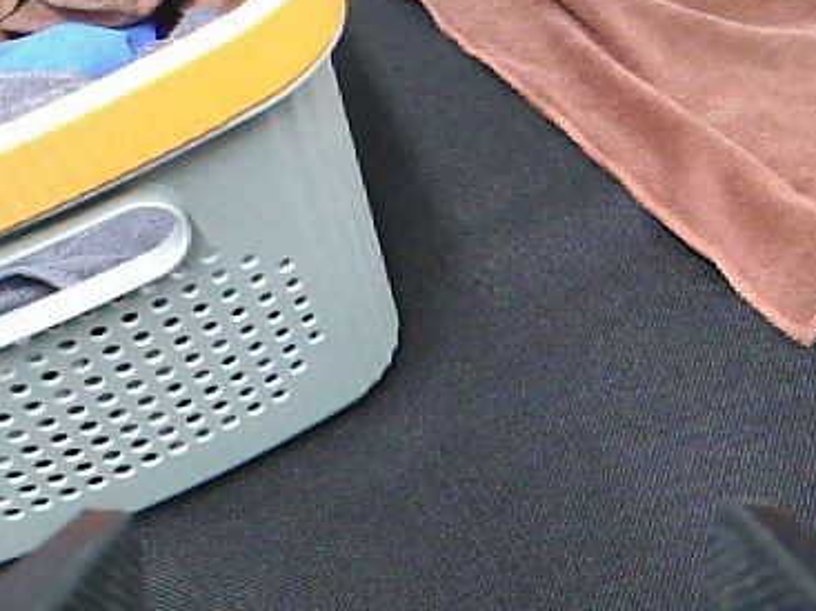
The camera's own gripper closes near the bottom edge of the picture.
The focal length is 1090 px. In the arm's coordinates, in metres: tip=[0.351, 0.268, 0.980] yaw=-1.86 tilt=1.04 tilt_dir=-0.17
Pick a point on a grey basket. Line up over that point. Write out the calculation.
Grey basket: pixel (112, 369)
Where the gripper would land: below the picture
Gap right in the picture ≈ -0.129 m
Gap up in the picture ≈ 0.155 m
Picture right, in the arm's axes = (cos(yaw), sin(yaw)) = (cos(-1.86), sin(-1.86)) = (-0.285, -0.958)
Picture up, in the arm's axes = (-sin(yaw), cos(yaw)) = (0.958, -0.285)
Move = gap right × picture right + gap up × picture up = -0.129 × (-0.285, -0.958) + 0.155 × (0.958, -0.285) = (0.185, 0.079) m
Target = tip + move = (0.351, 0.268) + (0.185, 0.079) = (0.536, 0.347) m
Distance to move = √(0.185² + 0.079²) = 0.201 m
Lined up to begin with (within 0.02 m)? 0.201 ≥ 0.02, so no
